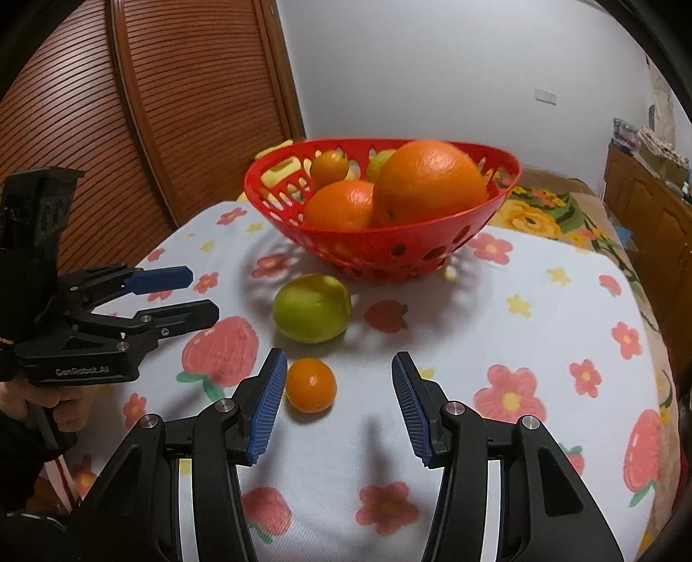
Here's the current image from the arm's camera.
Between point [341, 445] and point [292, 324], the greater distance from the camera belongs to point [292, 324].
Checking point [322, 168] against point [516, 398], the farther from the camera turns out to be point [322, 168].
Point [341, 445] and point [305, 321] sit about 3 inches from each other.
